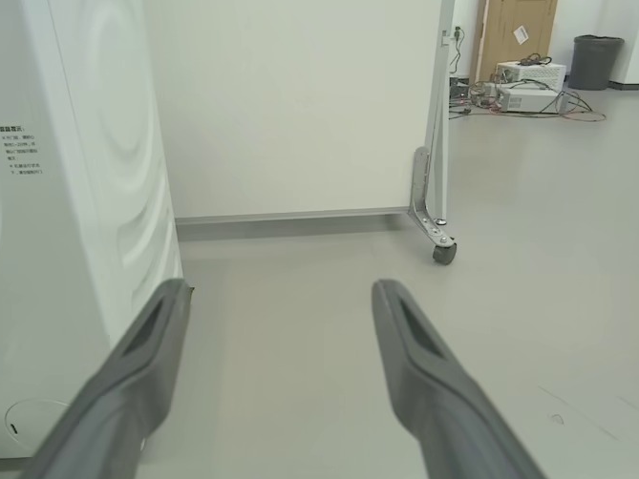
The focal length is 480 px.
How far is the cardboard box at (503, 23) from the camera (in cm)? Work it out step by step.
True size ≈ 45.9 cm
Edges: (476, 20), (551, 30)
Size in pixels = √((551 - 476)² + (30 - 20)²) = 76 px
Distance from the camera = focal length · true size / size in pixels = 480 · 45.9 / 76 = 289.9 cm
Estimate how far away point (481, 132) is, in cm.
200.4
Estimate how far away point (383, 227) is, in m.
1.227
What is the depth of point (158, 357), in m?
0.081
